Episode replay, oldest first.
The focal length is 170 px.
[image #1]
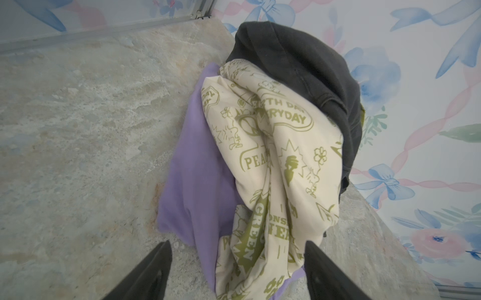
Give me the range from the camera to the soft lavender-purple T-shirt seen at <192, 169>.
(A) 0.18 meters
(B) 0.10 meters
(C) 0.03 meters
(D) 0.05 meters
A
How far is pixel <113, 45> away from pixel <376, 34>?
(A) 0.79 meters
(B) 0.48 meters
B
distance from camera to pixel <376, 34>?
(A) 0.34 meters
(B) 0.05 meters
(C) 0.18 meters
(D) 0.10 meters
A
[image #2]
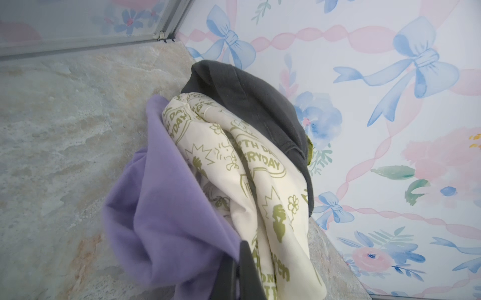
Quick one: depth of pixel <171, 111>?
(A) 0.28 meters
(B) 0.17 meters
B
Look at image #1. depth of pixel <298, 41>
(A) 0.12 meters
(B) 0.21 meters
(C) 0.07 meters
B
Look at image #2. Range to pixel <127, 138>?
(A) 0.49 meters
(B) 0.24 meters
B
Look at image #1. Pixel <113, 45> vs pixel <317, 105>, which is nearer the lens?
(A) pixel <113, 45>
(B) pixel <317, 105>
B
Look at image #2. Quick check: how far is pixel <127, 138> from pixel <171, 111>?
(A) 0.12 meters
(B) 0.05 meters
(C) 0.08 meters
A
